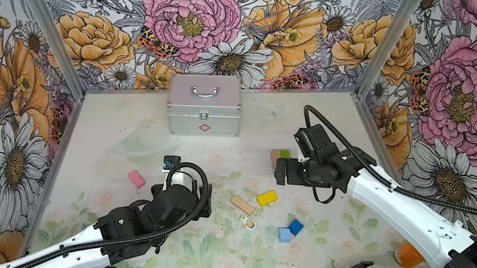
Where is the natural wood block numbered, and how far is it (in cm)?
(244, 206), 91.3 cm
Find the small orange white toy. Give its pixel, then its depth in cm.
(250, 224), 87.0 cm
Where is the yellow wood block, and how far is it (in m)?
(269, 198), 0.936 m
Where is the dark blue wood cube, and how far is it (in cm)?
(295, 226), 86.0 cm
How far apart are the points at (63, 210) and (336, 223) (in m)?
0.830
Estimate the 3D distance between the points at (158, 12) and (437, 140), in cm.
95.3
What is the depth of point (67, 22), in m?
1.028
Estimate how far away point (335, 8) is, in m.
0.999
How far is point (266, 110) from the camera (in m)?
1.171
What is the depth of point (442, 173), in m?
0.855
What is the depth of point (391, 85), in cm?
109.5
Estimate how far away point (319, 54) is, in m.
1.141
